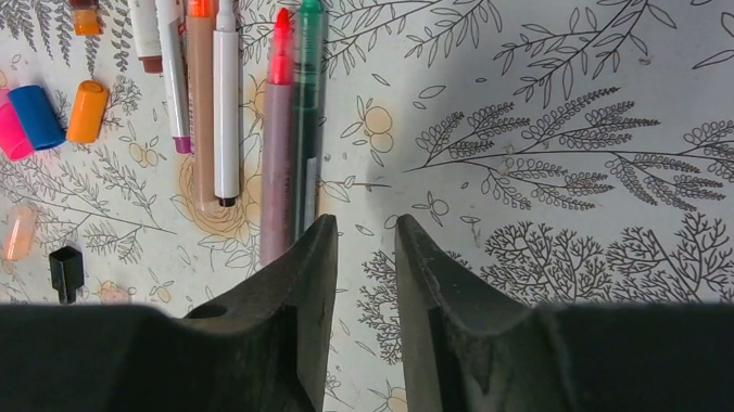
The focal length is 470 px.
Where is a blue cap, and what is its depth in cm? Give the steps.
Pixel: (28, 99)
Endpoints: (23, 86), (51, 147)
Size in pixels = sqrt((51 - 23)^2 + (147 - 86)^2) = 67 px
True size: about 3.3 cm
Distance from the camera = focal length * true size / size in pixels = 470 * 3.3 / 67 = 23.1 cm
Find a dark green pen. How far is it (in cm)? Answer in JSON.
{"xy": [306, 99], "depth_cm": 16.8}
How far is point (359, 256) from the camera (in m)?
0.183
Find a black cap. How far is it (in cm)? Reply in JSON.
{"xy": [66, 269], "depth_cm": 26.4}
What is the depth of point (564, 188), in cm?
14.2
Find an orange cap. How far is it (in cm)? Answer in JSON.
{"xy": [92, 95], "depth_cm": 21.5}
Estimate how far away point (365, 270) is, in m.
0.183
